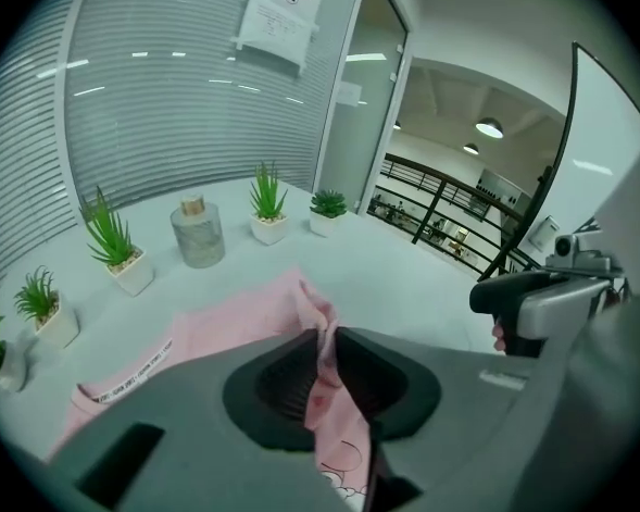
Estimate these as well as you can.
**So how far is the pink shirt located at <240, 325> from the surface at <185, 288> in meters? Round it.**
Straight line: 0.10 metres.

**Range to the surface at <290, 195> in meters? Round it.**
Roughly 0.48 metres from the viewpoint.

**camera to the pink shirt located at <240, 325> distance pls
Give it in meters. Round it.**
Somewhere near 0.16 metres.

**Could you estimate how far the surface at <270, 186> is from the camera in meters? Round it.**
Around 0.25 metres.

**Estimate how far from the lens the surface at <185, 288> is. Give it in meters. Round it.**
Approximately 0.18 metres.

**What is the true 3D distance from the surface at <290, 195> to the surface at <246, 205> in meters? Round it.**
Around 0.16 metres, point to point.

